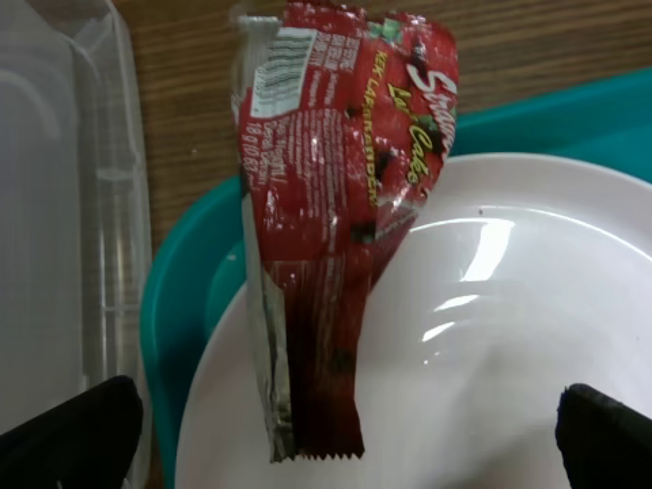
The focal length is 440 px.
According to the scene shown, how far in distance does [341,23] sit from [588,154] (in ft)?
0.298

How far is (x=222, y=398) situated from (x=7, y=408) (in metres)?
0.083

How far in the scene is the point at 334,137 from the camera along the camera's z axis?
117 mm

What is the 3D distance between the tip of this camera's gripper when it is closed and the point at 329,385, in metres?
0.006

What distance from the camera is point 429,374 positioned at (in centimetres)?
13.6

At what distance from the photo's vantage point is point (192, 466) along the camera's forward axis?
12.7 cm

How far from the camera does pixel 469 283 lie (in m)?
0.135

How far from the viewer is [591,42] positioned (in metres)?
0.150

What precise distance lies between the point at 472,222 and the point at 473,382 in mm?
50

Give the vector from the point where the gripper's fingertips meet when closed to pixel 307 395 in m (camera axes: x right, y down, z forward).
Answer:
(-0.009, -0.001, 0.003)

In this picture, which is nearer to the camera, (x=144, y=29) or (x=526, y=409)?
(x=526, y=409)

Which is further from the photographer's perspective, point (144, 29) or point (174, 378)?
point (144, 29)

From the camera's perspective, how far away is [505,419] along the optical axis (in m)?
0.132

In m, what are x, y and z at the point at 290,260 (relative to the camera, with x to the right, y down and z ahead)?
(-0.009, 0.004, 0.109)

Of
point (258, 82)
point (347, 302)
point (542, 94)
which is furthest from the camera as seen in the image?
point (542, 94)

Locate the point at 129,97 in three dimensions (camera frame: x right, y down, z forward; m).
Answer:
(-0.070, -0.053, 0.163)

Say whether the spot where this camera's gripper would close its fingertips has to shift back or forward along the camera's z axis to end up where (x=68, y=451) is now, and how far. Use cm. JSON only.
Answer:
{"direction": "back", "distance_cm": 2.1}

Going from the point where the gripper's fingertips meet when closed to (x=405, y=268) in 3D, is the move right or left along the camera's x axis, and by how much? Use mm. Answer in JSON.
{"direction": "right", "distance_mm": 20}

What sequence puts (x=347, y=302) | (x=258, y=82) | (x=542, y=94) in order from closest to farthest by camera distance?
1. (x=347, y=302)
2. (x=258, y=82)
3. (x=542, y=94)

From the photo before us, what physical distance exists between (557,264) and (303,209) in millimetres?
80

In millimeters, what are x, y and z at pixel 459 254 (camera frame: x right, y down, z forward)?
(42, 3, 135)

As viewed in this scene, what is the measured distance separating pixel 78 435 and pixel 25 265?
0.110m

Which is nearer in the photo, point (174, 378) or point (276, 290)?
point (276, 290)

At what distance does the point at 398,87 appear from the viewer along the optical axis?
124 millimetres

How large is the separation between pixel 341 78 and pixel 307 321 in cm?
6.8

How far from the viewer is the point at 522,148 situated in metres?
0.141

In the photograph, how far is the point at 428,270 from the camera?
0.136 m
